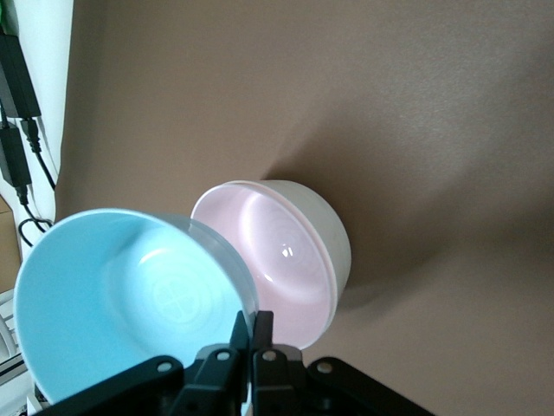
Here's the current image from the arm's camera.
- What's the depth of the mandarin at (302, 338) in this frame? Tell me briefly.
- No mandarin in view, so I can't say.
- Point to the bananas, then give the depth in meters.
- The camera can't see the bananas from here.
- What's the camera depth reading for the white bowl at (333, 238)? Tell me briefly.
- The depth of the white bowl at (333, 238) is 0.199 m.
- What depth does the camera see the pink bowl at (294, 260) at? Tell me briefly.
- From where the picture was taken, the pink bowl at (294, 260) is about 0.254 m away.
